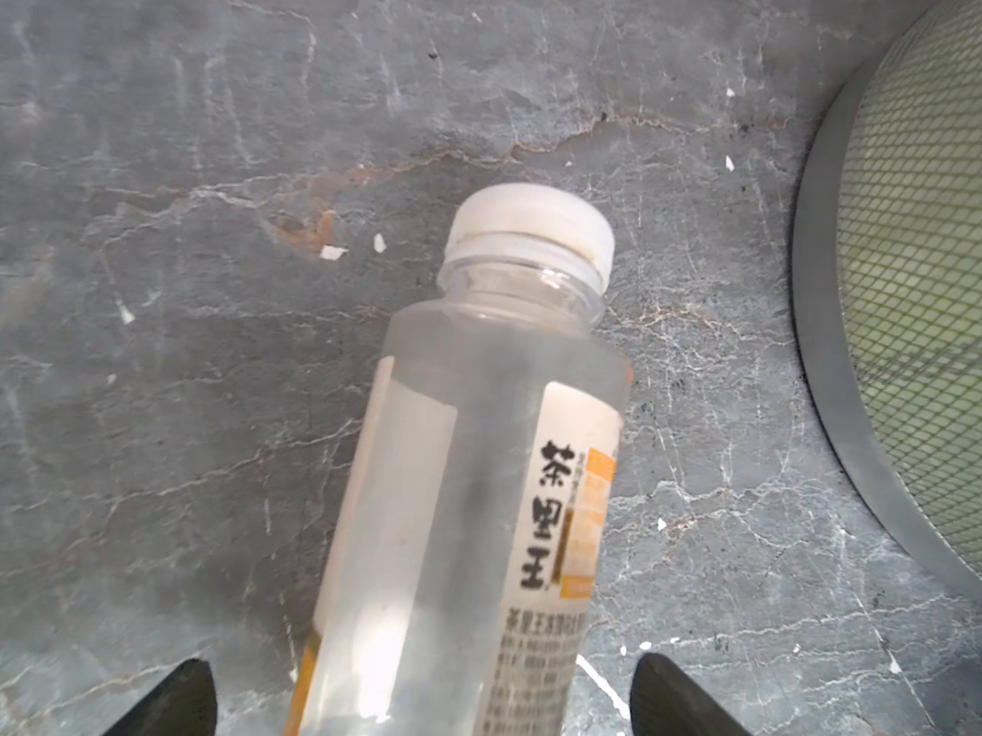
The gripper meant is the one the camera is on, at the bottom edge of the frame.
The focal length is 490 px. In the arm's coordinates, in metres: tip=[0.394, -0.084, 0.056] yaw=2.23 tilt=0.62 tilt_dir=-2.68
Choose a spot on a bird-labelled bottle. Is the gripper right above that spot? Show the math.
Bird-labelled bottle: pixel (477, 674)
Going straight down, the gripper lands at: (422, 695)
Offset right in the picture: about 0.008 m
Offset up in the picture: about 0.007 m
Picture right, in the arm's axes = (cos(yaw), sin(yaw)) = (cos(2.23), sin(2.23)) = (-0.612, 0.790)
Picture up, in the arm's axes = (-sin(yaw), cos(yaw)) = (-0.790, -0.612)
Move = offset right * picture right + offset up * picture up = 0.008 * (-0.612, 0.790) + 0.007 * (-0.790, -0.612) = (-0.010, 0.002) m
New position = tip + move = (0.394, -0.084) + (-0.010, 0.002) = (0.384, -0.082) m
Length of the move = sqrt((-0.010)^2 + 0.002^2) = 0.010 m
Lined up (within 0.02 m)? 0.010 < 0.02, so yes
